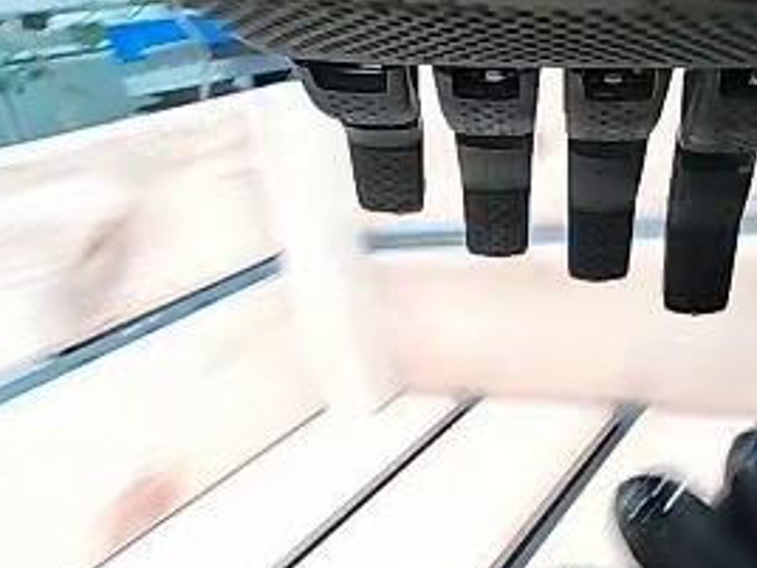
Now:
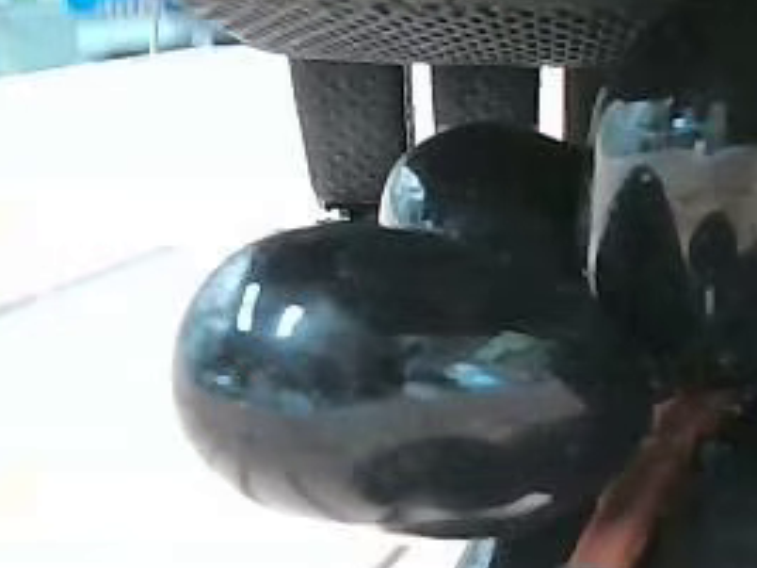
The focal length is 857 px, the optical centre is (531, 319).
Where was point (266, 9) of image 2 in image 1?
on the gripper
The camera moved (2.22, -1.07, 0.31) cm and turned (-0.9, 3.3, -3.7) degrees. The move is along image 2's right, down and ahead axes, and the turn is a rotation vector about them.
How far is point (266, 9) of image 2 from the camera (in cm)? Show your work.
Match in image 1: it moves with the camera, so can't triangulate
Depth ≈ 7.1 cm
